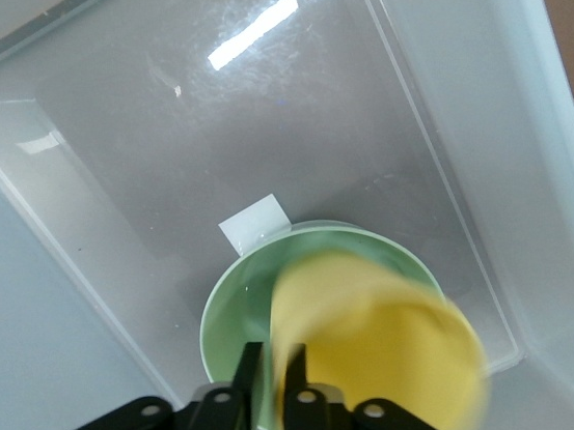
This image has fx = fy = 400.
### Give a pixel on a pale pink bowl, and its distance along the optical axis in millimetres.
I can't find the pale pink bowl in this picture.

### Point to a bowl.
(x=238, y=319)

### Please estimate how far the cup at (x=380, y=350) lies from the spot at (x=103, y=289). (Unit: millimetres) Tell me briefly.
Straight line: 160 mm.

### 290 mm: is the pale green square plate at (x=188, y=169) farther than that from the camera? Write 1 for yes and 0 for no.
I'd need a view that shows the pale green square plate, and this one doesn't.

